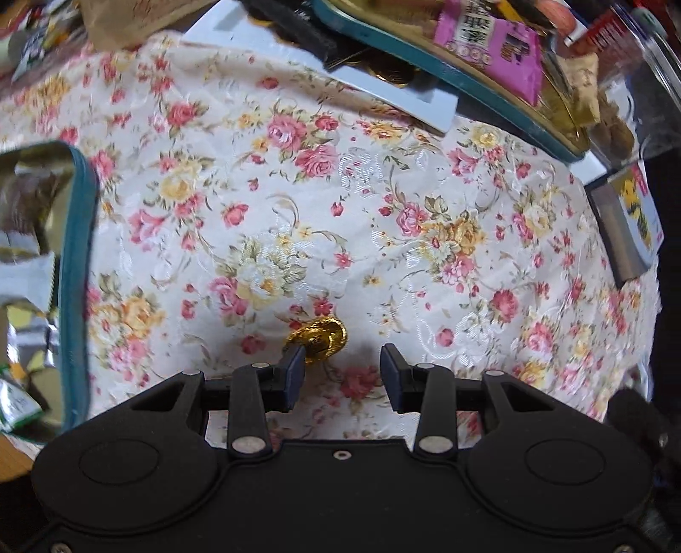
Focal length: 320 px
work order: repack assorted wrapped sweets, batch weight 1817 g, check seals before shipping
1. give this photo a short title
gripper over a floral tablecloth
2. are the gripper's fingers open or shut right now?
open
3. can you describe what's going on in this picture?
a black two-fingered gripper is reaching over a table covered with a flowery cloth, with a shiny gold foil-wrapped item near its left finger. there are trays of wrapped snacks at the left and top right, and more packets and containers crowd the edges.
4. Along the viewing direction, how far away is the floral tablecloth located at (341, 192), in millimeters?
206 mm.
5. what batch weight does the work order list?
the work order lists a batch weight of 1817 g.
